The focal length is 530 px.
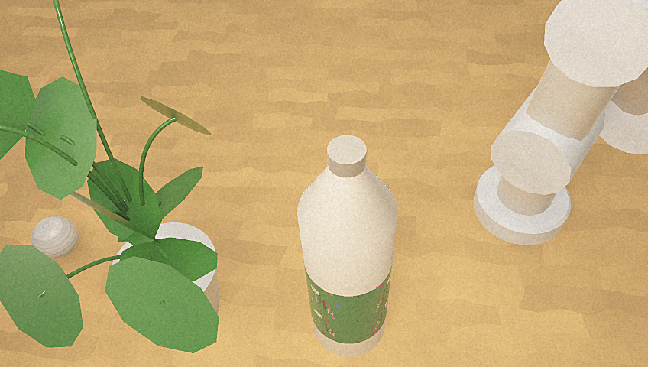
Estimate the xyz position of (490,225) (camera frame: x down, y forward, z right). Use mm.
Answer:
(55, 705, 220)

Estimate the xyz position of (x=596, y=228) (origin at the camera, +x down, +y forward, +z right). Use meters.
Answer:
(0.061, 0.715, 0.365)

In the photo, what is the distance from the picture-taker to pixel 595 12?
0.447 m

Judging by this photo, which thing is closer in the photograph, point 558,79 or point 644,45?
point 644,45

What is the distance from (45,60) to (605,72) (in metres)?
0.934

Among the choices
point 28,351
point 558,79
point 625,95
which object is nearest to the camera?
point 558,79

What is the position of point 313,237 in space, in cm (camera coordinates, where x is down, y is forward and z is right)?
(4.5, 44.5, -0.9)

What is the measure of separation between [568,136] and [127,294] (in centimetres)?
46.4

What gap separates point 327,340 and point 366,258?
0.192 meters

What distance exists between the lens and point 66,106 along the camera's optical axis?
45.0cm

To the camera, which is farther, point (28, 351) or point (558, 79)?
point (28, 351)

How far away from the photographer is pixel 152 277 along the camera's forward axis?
1.439 feet

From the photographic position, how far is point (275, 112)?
2.884 ft

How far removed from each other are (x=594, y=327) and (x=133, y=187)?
0.543 m

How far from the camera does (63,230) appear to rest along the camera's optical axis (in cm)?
69.1

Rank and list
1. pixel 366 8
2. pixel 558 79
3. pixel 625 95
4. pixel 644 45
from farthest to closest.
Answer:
pixel 366 8 → pixel 625 95 → pixel 558 79 → pixel 644 45

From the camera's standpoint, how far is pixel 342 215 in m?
0.425

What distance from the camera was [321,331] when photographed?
1.952 ft

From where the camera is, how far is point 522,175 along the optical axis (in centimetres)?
62.2

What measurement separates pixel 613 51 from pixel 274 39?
0.661 meters

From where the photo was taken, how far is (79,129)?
448mm

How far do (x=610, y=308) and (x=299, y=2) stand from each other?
0.777 metres
